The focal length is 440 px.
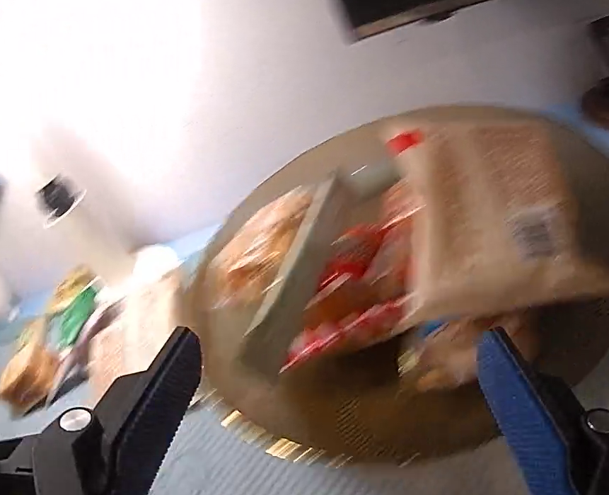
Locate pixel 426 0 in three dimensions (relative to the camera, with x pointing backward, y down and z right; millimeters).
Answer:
(-242, -159, 77)

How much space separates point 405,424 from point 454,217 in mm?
102

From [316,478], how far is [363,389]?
6.0cm

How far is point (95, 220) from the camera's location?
404mm

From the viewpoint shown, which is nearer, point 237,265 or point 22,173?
point 237,265

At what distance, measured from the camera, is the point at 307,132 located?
1.386ft

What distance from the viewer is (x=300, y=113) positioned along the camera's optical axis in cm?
41.1

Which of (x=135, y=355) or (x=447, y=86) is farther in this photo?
(x=447, y=86)

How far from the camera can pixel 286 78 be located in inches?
15.30

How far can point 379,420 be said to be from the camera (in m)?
0.202

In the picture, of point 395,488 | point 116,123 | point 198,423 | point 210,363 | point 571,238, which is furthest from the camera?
point 116,123

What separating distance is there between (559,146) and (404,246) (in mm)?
121

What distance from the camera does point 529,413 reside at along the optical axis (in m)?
0.076

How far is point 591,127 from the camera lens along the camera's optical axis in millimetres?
348

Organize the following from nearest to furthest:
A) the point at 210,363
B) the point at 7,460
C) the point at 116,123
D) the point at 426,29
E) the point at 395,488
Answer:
1. the point at 7,460
2. the point at 395,488
3. the point at 210,363
4. the point at 426,29
5. the point at 116,123

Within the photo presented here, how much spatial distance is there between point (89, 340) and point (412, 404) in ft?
0.933

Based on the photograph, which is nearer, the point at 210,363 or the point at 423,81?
the point at 210,363

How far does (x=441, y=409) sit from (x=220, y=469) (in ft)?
0.490

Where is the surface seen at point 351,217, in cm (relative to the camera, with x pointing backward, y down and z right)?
(-26.3, -1.8, 2.8)

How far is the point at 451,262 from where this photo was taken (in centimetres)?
18.1

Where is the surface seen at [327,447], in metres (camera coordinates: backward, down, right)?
(-0.174, 0.086, 0.008)

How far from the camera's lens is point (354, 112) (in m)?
0.408

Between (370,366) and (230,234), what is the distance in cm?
13.9
